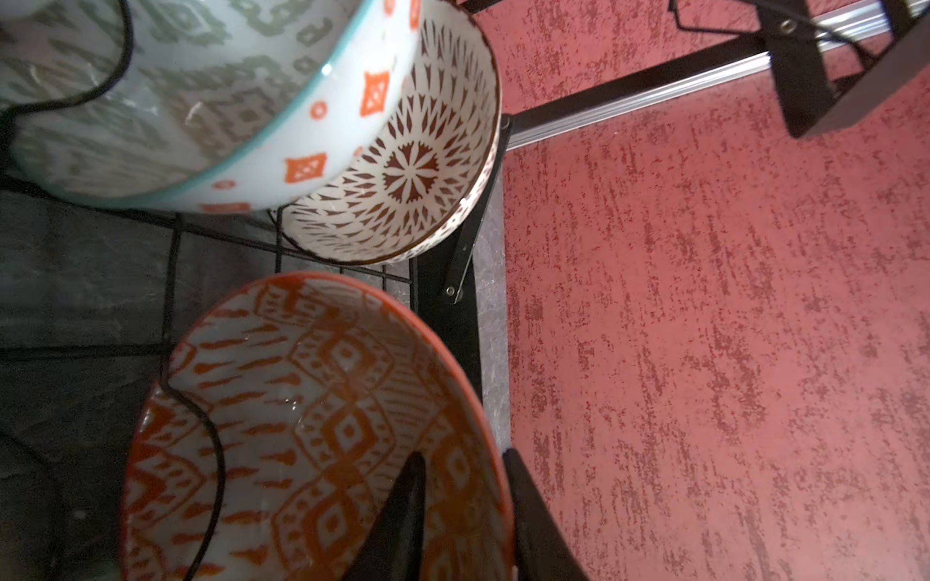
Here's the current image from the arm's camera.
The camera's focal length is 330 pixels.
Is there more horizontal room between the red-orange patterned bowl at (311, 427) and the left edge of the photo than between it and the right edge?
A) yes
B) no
B
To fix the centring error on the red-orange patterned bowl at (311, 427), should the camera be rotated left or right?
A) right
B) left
B
